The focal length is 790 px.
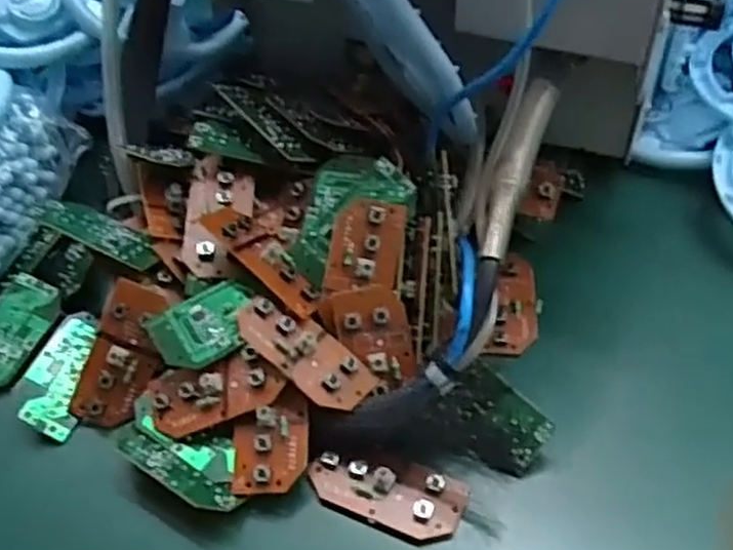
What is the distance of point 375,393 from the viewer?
12.48 inches

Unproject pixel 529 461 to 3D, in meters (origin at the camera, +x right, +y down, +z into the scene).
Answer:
(0.064, 0.073, 0.310)

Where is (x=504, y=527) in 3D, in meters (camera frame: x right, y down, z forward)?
(0.052, 0.096, 0.296)

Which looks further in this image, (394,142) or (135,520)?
(394,142)

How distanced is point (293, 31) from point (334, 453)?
0.248 metres

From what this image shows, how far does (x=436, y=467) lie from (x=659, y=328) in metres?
0.128

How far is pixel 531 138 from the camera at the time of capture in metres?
0.333

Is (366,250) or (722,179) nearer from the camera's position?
(366,250)

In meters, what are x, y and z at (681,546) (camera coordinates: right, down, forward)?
(0.116, 0.100, 0.292)

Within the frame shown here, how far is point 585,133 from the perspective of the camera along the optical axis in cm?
39.2

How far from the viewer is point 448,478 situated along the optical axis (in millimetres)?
307

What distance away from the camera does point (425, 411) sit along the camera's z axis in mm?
320

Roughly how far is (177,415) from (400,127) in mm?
168

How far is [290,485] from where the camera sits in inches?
11.83

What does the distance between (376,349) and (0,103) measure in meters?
0.229

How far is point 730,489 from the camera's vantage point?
1.007ft

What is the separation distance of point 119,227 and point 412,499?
7.17 inches

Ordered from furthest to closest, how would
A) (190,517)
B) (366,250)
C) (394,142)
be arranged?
(394,142), (366,250), (190,517)

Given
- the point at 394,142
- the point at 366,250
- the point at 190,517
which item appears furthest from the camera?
the point at 394,142

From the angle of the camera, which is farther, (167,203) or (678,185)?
(678,185)

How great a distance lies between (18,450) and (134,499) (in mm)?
57

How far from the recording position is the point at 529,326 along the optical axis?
35.7 centimetres

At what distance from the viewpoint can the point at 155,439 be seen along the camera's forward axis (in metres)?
0.311
